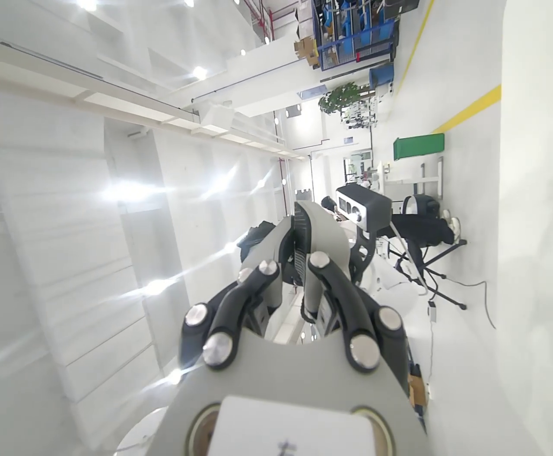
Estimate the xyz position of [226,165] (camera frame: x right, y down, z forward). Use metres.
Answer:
(-2.051, -1.470, 5.880)

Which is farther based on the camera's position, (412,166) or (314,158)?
(314,158)

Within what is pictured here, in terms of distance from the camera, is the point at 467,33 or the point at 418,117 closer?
the point at 467,33

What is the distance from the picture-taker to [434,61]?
222.2cm

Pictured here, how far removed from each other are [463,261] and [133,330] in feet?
17.766

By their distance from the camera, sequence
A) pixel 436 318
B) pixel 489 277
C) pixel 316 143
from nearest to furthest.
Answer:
pixel 489 277, pixel 436 318, pixel 316 143

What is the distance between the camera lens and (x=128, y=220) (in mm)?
3939

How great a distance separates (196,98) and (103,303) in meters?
5.116

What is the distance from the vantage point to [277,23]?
5.900m

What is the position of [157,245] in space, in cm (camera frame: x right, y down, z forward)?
(-303.4, 72.4, 429.1)

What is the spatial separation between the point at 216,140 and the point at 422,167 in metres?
5.336

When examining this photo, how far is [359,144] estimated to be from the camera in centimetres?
661.6

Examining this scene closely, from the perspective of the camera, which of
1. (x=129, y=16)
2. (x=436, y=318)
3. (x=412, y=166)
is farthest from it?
(x=129, y=16)

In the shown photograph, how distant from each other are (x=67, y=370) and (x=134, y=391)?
1166 millimetres

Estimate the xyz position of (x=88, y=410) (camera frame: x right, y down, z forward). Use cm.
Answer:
(-331.1, 319.2, 305.7)

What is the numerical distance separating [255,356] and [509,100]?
411 mm

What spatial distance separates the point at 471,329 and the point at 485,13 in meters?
2.490

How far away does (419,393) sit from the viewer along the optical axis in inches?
120.72

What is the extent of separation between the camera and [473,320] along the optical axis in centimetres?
170.4

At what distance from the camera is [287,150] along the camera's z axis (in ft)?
23.435

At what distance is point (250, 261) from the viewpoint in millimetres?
92

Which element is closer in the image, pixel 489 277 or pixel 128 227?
pixel 489 277

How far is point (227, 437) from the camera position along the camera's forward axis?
0.043 m
